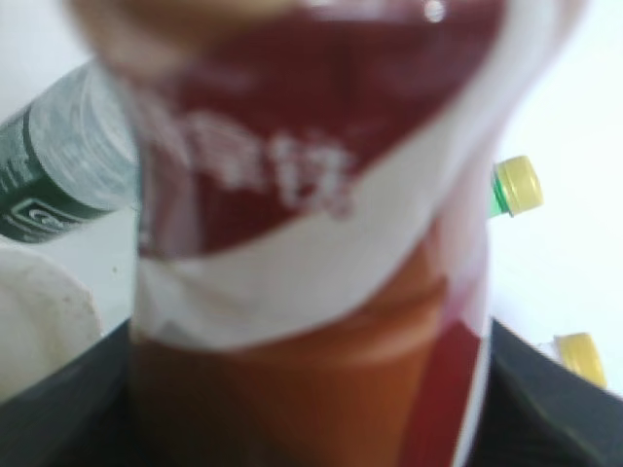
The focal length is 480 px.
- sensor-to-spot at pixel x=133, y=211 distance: 319 millimeters
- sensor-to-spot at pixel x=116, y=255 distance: 296 millimeters
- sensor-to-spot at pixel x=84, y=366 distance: 80 millimeters
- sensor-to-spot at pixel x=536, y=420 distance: 67 millimeters
